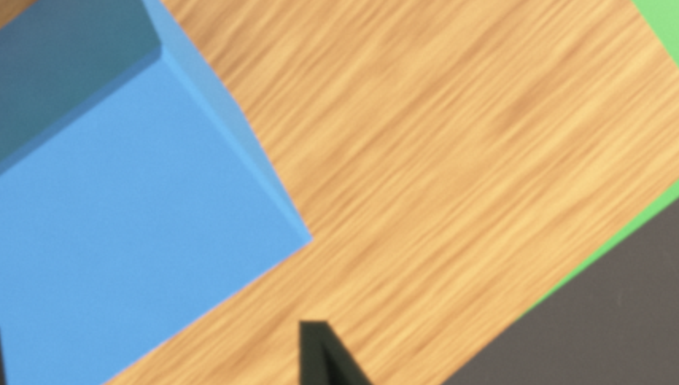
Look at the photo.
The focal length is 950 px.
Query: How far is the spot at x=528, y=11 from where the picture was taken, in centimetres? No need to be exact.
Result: Approx. 25 centimetres.
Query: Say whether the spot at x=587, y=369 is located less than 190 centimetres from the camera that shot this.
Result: Yes.
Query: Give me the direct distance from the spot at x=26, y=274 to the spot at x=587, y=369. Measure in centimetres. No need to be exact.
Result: Approx. 131 centimetres.
